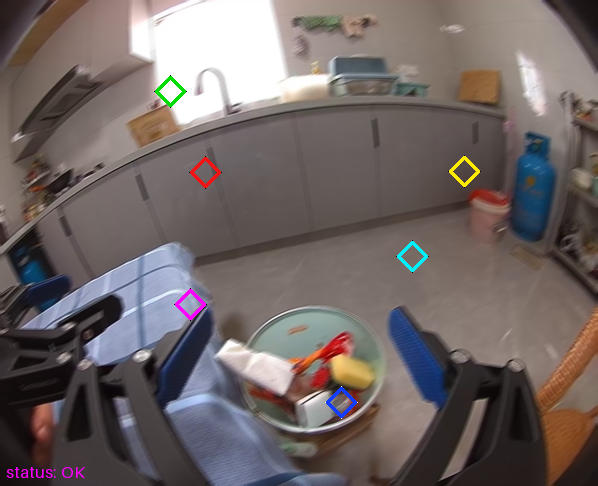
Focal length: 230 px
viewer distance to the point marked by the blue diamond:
32 centimetres.
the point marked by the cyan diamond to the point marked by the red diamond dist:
111 centimetres.
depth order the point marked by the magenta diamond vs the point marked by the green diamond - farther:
The point marked by the green diamond.
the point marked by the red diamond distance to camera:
103 centimetres.
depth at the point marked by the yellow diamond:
120 centimetres.
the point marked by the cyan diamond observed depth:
107 centimetres.
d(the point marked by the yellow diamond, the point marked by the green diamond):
213 centimetres.
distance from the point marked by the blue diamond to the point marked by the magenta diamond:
30 centimetres.
